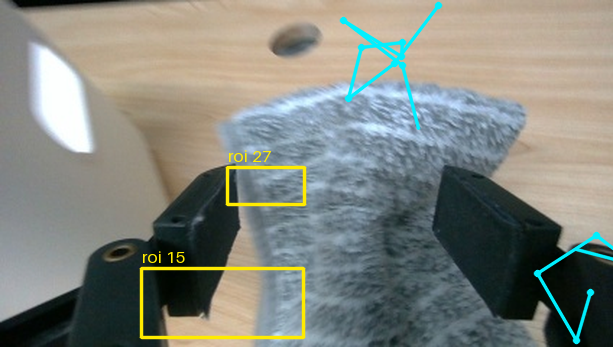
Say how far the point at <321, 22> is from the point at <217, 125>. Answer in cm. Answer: 14.4 cm
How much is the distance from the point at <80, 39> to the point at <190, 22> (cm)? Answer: 17.8 cm
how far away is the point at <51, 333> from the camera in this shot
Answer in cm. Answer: 6.0 cm
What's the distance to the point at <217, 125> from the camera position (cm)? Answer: 26.2 cm
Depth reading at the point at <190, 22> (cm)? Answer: 36.7 cm
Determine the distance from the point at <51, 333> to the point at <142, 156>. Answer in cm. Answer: 20.5 cm
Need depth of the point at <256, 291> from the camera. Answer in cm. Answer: 18.1 cm
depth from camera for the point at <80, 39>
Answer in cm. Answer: 42.1 cm
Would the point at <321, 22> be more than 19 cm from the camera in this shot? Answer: yes
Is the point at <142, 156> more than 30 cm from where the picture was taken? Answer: no
